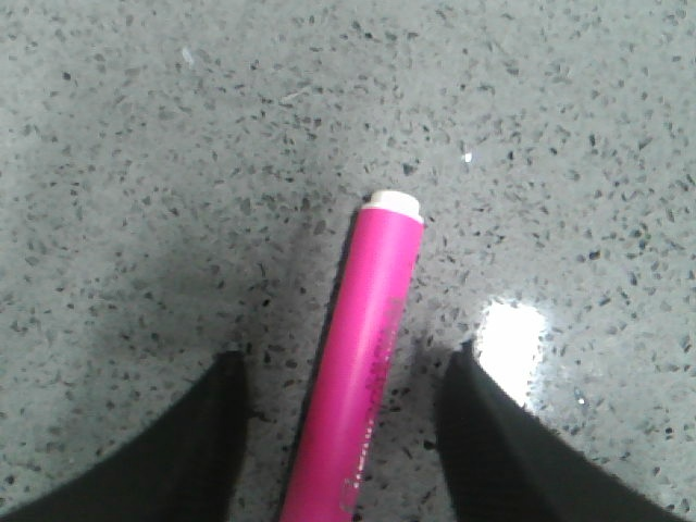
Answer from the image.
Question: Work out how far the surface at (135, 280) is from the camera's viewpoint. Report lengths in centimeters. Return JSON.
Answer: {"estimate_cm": 13.4}

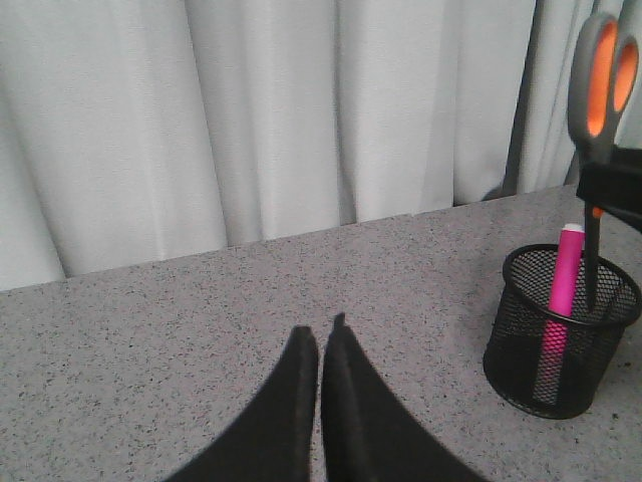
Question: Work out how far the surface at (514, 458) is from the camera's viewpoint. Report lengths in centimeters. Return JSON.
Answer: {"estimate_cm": 33.2}

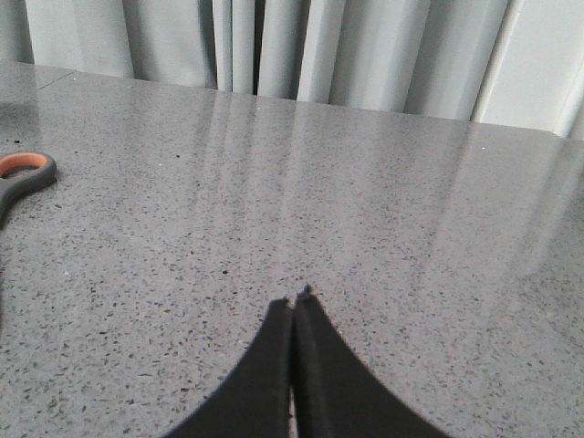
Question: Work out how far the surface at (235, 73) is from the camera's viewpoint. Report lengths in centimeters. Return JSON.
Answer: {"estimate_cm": 64.4}

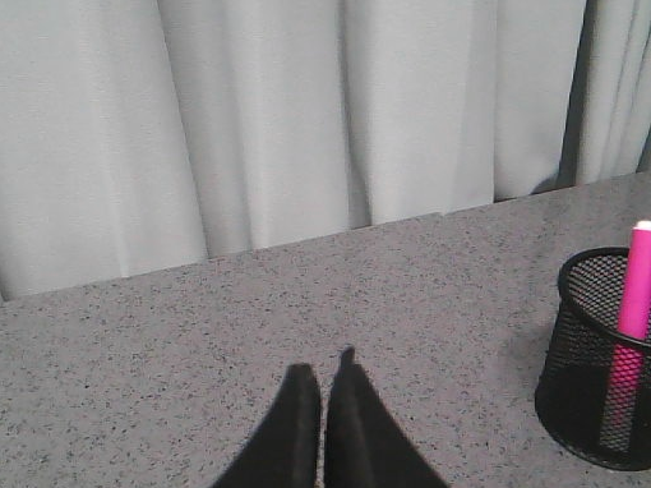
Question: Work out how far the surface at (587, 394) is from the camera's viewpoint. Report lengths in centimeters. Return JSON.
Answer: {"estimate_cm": 35.2}

